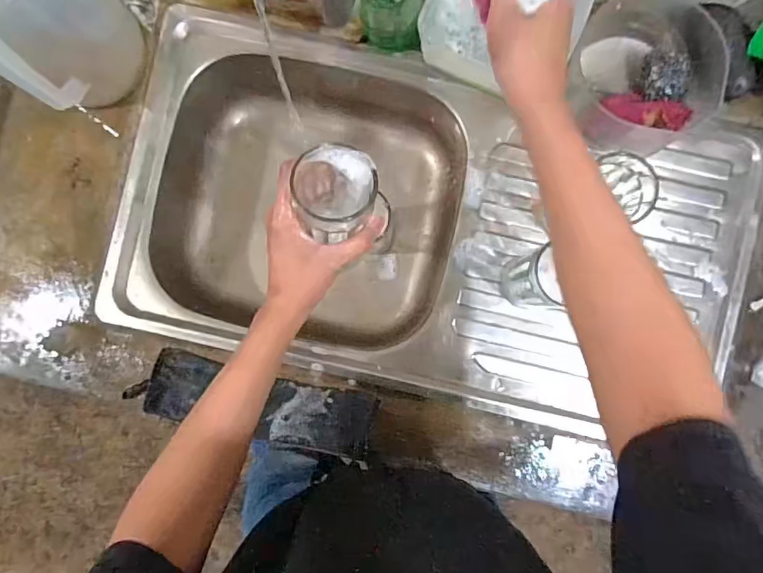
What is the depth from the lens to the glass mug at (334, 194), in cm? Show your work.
Edges: (334, 144), (334, 244)
Actual span across the line of sight ≈ 9.1 cm
Span in the image = 244 - 144 = 100 px
Focal length ≈ 490 px
Distance = focal length * actual span / span in the image = 490 * 9.1 / 100 = 44.6 cm
